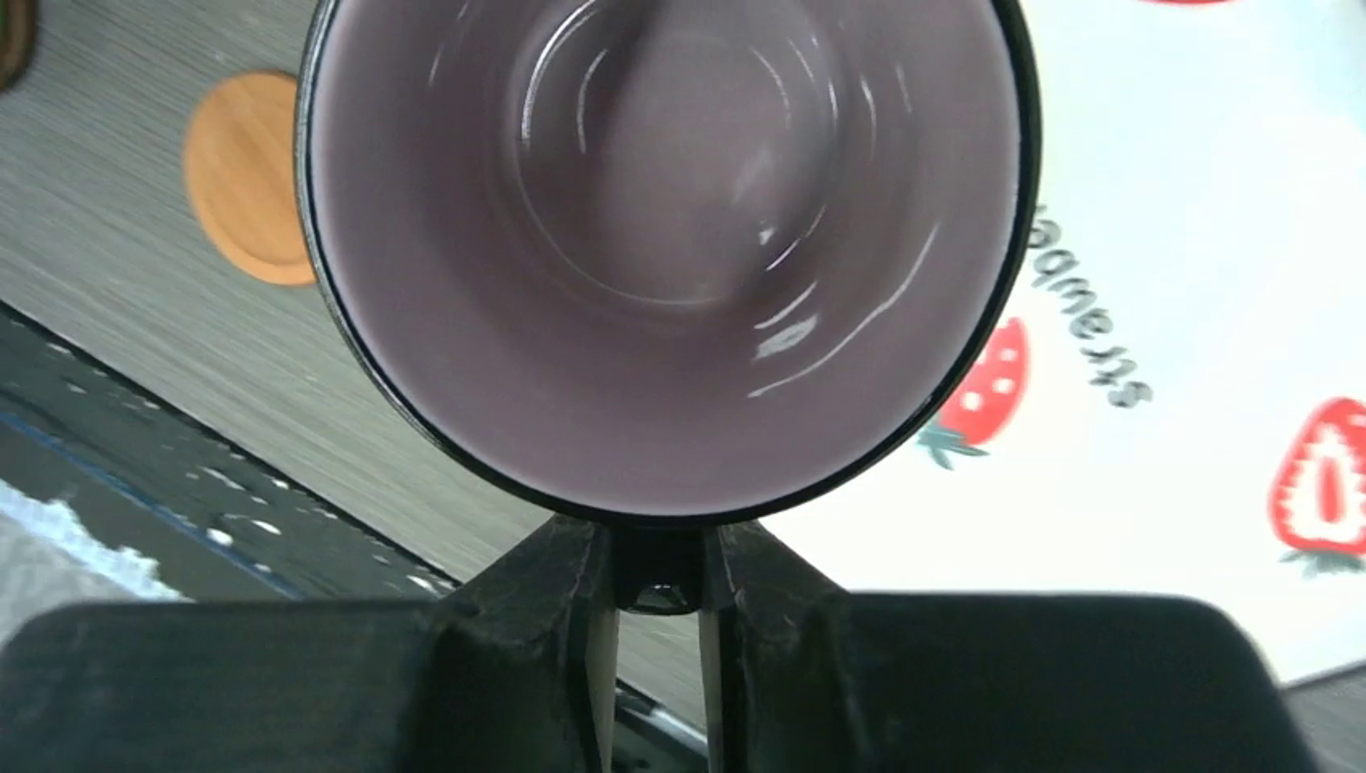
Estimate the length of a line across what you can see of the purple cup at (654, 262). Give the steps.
Real size ≈ 8.7 cm
Opposite edges: (314, 262), (1020, 262)
Size in pixels = 1020 − 314 = 706 px
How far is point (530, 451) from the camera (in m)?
0.106
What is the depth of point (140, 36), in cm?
30.2
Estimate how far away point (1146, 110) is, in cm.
22.5
